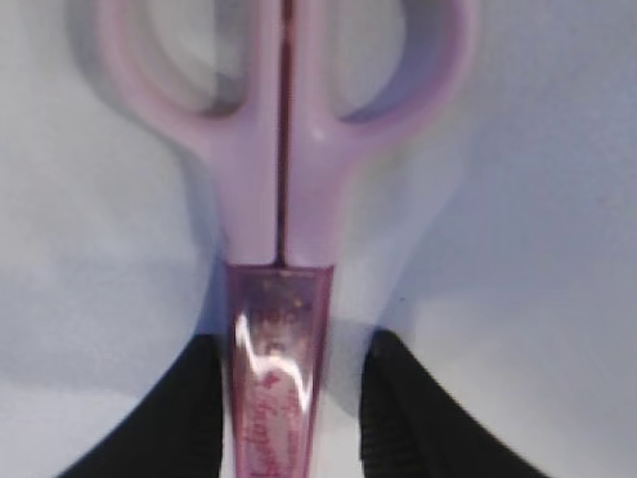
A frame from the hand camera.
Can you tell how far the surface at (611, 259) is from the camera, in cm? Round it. 11 cm
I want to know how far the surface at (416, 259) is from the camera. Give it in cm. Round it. 11 cm
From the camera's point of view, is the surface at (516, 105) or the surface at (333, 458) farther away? the surface at (333, 458)
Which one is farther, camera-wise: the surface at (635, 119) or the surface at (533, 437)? the surface at (533, 437)
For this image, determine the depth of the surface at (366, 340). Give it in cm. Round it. 12 cm
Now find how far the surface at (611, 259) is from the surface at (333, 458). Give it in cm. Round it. 7 cm
